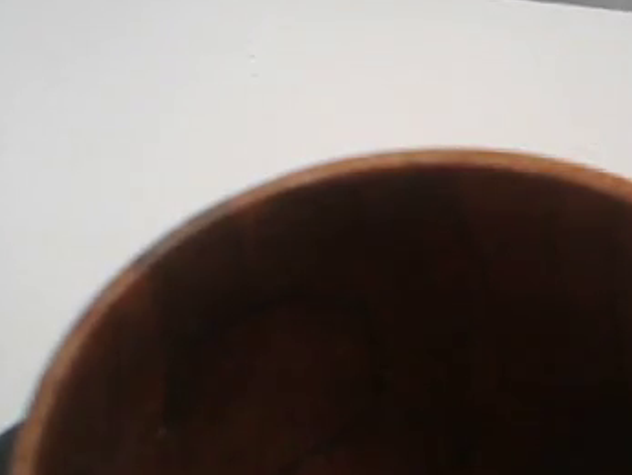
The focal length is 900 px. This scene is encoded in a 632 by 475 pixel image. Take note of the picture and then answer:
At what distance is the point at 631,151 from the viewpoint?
260mm

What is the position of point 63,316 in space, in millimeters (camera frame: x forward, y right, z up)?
(223, -59, -18)

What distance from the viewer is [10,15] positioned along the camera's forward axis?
1.246ft

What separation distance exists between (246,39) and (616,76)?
138 millimetres

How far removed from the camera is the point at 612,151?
0.856 feet

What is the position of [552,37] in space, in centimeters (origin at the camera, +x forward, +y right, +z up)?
(32.9, 8.8, 7.5)

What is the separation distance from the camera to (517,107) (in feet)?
0.946

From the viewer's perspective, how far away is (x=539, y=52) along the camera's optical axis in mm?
319

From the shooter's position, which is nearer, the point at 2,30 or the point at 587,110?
the point at 587,110

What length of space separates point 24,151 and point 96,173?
0.094ft

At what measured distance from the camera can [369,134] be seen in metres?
0.282

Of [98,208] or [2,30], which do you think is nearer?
[98,208]

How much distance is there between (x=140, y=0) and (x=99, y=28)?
2.9 cm

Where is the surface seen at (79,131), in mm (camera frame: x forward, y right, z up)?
(298, -74, 34)

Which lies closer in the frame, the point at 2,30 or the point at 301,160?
the point at 301,160

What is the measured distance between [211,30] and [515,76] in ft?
0.399

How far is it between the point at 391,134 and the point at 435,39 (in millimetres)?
71

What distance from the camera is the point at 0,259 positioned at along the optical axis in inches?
9.65

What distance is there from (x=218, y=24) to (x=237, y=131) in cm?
8.7

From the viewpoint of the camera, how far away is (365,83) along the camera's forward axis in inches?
12.20

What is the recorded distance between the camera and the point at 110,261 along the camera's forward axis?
9.43 inches
